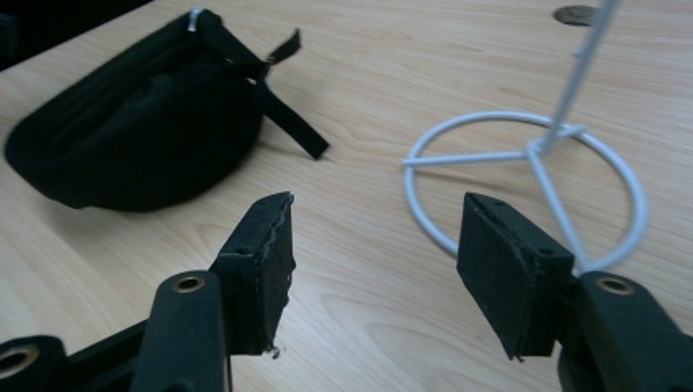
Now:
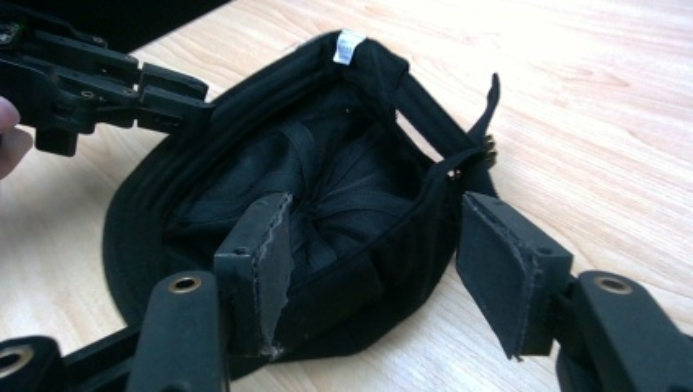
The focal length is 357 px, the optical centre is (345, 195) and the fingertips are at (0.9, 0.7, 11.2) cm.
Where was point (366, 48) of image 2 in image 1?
[204, 16]
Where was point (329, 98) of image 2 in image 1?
[196, 62]
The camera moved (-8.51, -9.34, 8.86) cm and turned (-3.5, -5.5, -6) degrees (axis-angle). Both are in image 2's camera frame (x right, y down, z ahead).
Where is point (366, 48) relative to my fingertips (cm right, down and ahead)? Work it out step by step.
In image 1: (204, 16)
Lens distortion: small
With the camera's turn undone = (204, 16) rotated by (3.5, 5.5, 6) degrees = (259, -18)
Parallax in x = 259 - 366 = -107 px
Pixels from centre = 259 - 345 = -86 px
Depth = (focal length × move right - pixels from centre × move ahead) / parallax = (357 × (-8.51) - (-86) × 8.86) / (-107) = (-3038.07 - (-761.96)) / (-107) = -2276.11 / (-107) = 21.3 cm
Right of the camera = (x - centre x) × depth / focal length = (366 - 345) × 21.3 / 357 = 1.3 cm
Down from the camera = (y - centre y) × depth / focal length = (48 - 195) × 21.3 / 357 = -8.8 cm
From the fingertips = (right, down, depth) - fingertips = (1.3, -8.8, 21.3) - (0.9, 0.7, 11.2) = (0.4, -9.5, 10.1) cm
Between the fingers? no
